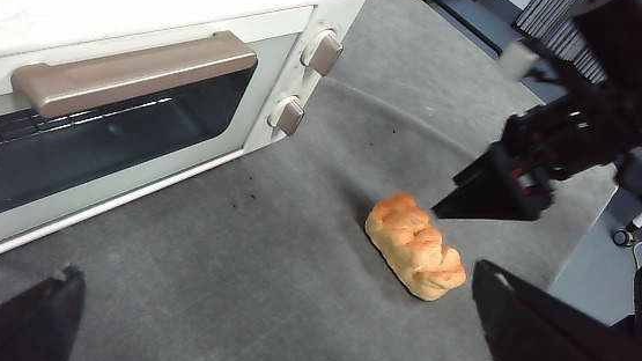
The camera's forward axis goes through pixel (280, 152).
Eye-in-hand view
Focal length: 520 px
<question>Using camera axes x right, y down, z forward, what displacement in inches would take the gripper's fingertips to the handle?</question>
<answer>(-4.0, -2.3, 4.6)</answer>
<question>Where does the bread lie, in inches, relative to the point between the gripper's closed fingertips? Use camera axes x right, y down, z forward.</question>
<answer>(5.2, 2.9, 13.8)</answer>
